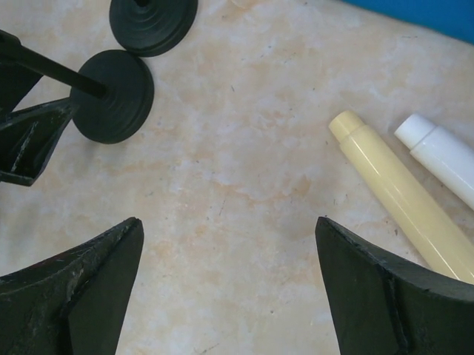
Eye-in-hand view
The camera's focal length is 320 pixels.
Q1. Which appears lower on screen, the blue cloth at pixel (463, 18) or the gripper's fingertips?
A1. The gripper's fingertips

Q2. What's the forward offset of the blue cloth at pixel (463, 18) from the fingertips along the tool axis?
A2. 187mm

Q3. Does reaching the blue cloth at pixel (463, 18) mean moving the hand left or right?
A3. Right

